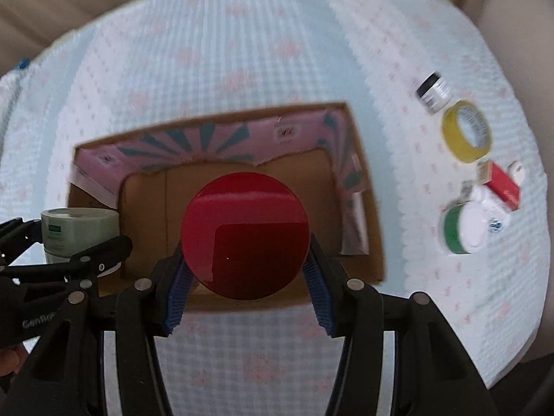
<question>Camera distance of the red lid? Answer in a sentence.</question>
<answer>From the lens, the red lid is about 0.089 m away.</answer>
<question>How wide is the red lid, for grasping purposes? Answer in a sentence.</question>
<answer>To fit around the red lid, the fingers should spread 0.051 m.</answer>
